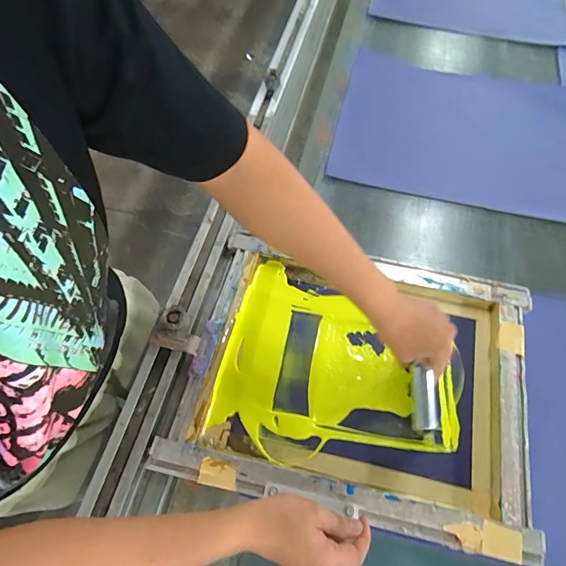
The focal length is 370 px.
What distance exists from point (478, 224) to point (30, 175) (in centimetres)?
66.4

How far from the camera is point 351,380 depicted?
55.3cm

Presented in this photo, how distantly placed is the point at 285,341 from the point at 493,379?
31.9cm

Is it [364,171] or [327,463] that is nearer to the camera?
[327,463]

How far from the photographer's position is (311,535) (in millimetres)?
388

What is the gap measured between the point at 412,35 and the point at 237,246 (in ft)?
2.610

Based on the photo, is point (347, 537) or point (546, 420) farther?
point (546, 420)

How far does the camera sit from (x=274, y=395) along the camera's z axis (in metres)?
0.549

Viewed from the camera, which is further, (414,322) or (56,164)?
(414,322)

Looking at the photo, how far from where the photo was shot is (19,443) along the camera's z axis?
0.325 m

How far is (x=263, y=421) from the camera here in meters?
0.534

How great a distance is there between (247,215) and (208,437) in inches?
13.19

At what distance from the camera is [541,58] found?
856mm

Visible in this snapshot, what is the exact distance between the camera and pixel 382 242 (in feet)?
2.143

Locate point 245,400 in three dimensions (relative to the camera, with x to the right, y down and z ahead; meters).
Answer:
(-0.051, 0.169, 0.546)

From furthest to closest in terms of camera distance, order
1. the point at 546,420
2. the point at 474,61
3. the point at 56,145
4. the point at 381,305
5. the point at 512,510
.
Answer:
the point at 474,61 > the point at 546,420 > the point at 512,510 > the point at 381,305 > the point at 56,145

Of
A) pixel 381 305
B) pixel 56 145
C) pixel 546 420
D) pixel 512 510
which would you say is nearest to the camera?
pixel 56 145

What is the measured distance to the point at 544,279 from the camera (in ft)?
1.945

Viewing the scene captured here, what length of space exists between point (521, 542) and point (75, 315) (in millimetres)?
557

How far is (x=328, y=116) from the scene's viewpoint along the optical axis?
853 millimetres

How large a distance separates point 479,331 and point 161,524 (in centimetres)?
49.5

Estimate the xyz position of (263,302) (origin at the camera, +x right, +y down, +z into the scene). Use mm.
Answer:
(-29, 32, 616)

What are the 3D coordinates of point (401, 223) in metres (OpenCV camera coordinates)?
(0.222, -0.111, 0.662)
